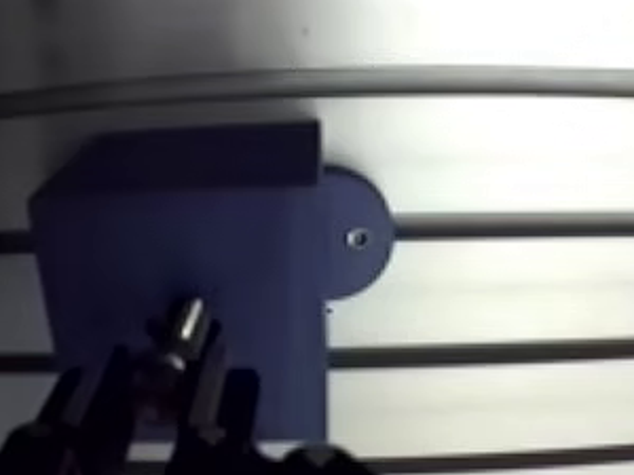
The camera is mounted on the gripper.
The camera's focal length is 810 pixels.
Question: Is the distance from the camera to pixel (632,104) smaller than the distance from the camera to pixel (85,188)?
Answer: no

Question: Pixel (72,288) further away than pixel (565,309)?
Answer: no

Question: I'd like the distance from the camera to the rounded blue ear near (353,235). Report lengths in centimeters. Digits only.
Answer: 26.4

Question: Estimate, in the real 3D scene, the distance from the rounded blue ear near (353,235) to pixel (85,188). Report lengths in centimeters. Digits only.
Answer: 9.4

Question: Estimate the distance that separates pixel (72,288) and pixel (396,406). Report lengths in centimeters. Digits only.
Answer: 14.1

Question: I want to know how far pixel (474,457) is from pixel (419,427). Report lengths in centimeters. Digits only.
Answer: 3.2

